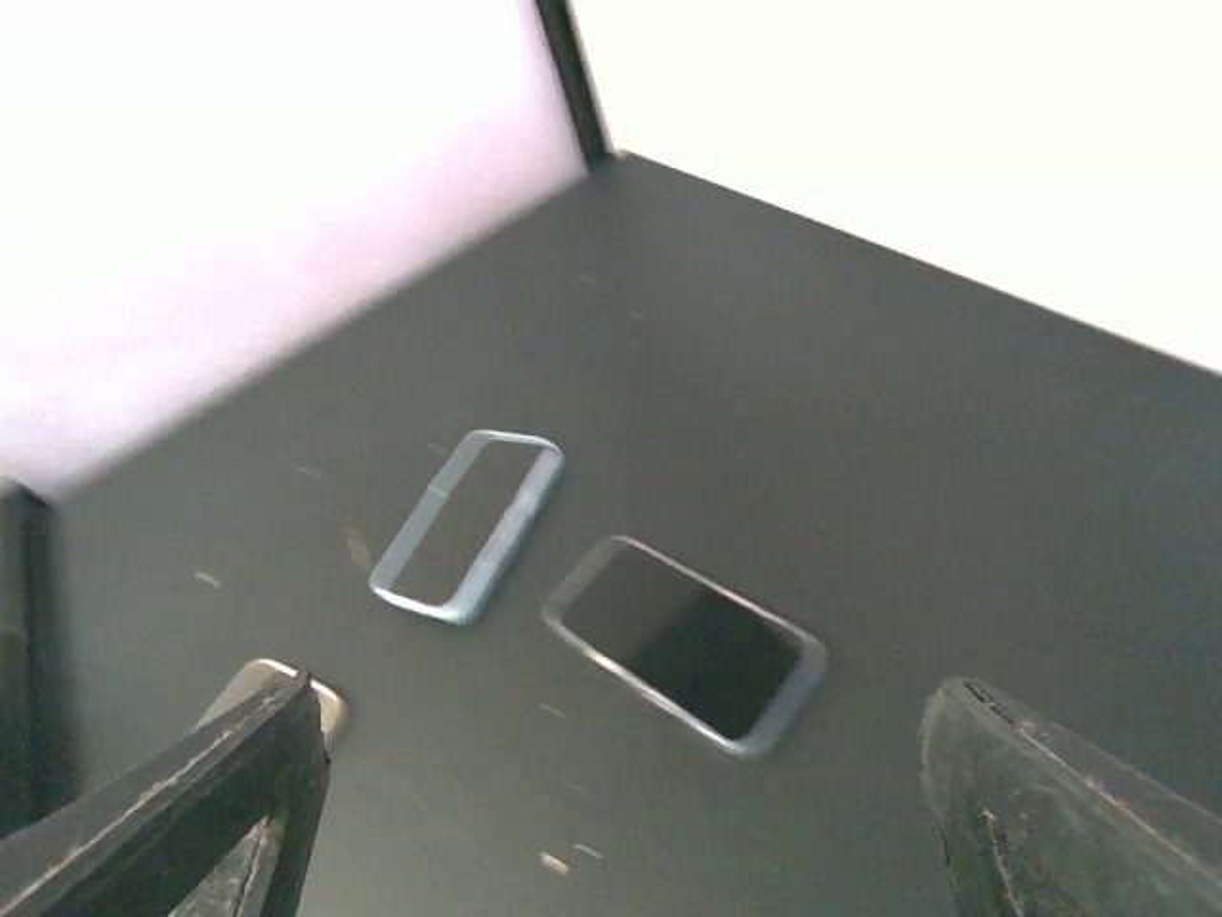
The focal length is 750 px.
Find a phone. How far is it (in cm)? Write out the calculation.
Position in the image: (728, 667)
Endpoints: (646, 699), (720, 587)
Span in the image = √((720 - 646)² + (699 - 587)²) = 134 px
Actual span ≈ 7.8 cm
Depth = focal length × actual span / span in the image = 750 × 7.8 / 134 = 43.7 cm
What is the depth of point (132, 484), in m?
0.70
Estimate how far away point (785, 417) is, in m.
0.52
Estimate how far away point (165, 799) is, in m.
0.07
